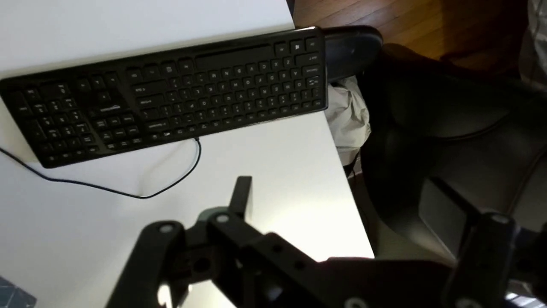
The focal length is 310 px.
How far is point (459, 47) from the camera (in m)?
1.465
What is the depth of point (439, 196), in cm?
14.1
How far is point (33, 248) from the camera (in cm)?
57.1
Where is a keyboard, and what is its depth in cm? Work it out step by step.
Location: (107, 108)
Edges: (17, 125), (325, 71)
Size in the image = √((325 − 17)² + (125 − 71)²) = 313 px
Physical size ≈ 45.0 cm
Distance from the camera = focal length × physical size ÷ size in the image = 310 × 45.0 ÷ 313 = 44.6 cm
